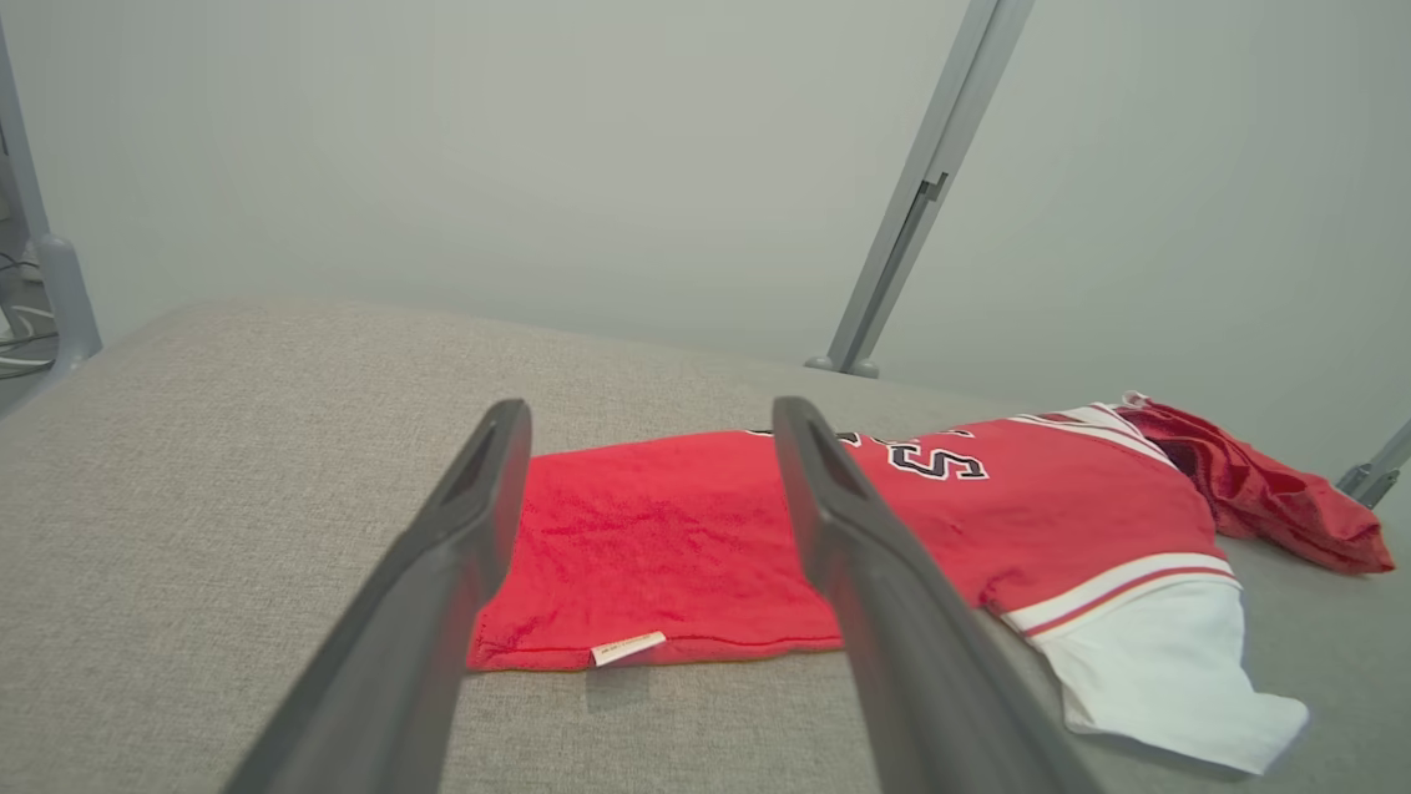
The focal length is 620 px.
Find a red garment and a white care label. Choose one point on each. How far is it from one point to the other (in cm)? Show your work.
Red garment: pixel (1272, 502), depth ≈ 38.6 cm
White care label: pixel (630, 646), depth ≈ 21.2 cm
Difference across the image ≈ 40.9 cm
Depth difference = 38.6 − 21.2 = 17.4 cm
Distance = √(difference across the image² + depth difference²) = √(40.9² + 17.4²) = 44.4 cm
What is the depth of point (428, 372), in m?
0.39
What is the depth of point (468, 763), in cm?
20.0
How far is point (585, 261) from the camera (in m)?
0.74
